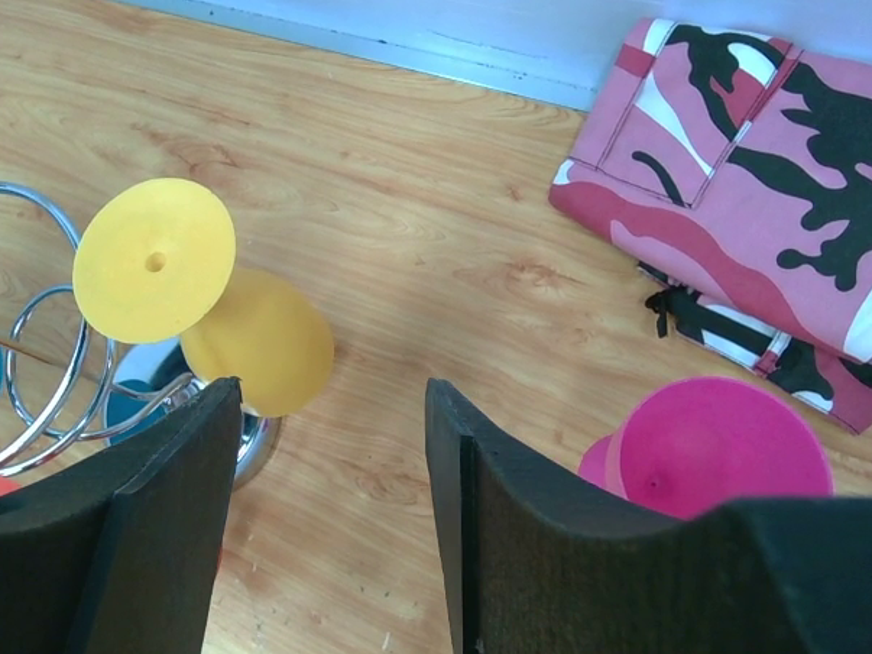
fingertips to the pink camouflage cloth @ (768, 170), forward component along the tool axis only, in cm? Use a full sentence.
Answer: The pink camouflage cloth @ (768, 170) lies ahead of the gripper tips, along the gripper axis, by 23.9 centimetres.
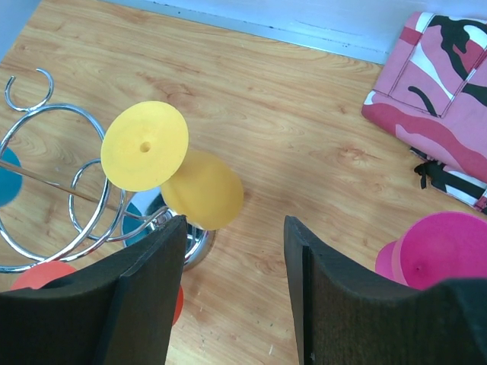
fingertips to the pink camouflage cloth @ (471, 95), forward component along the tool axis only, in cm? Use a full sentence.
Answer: The pink camouflage cloth @ (471, 95) lies ahead of the gripper tips, along the gripper axis, by 23.7 centimetres.
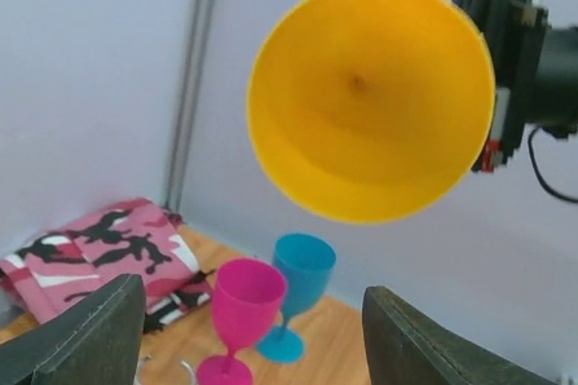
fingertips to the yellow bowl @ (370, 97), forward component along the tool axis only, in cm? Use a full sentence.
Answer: The yellow bowl @ (370, 97) lies ahead of the gripper tips, along the gripper axis, by 8.2 centimetres.
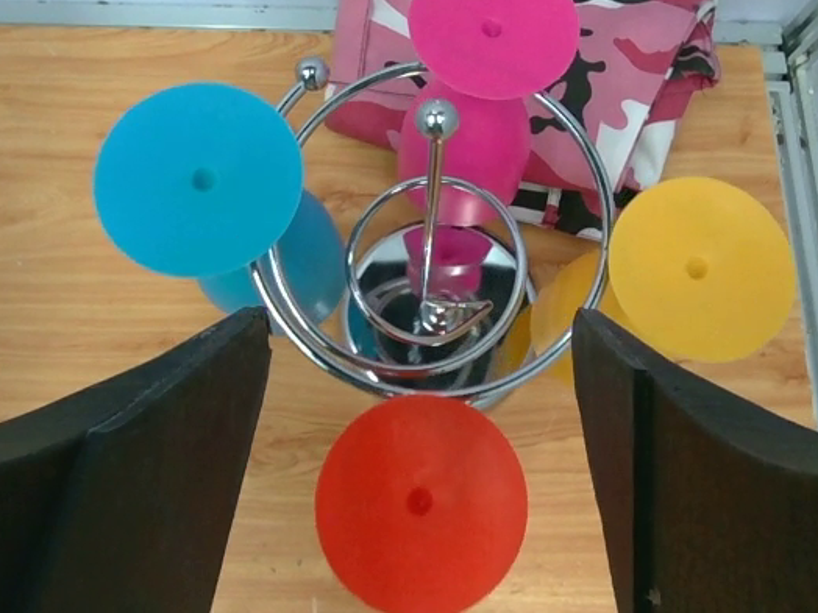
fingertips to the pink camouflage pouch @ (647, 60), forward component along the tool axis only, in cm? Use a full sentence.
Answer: The pink camouflage pouch @ (647, 60) lies ahead of the gripper tips, along the gripper axis, by 31.3 centimetres.
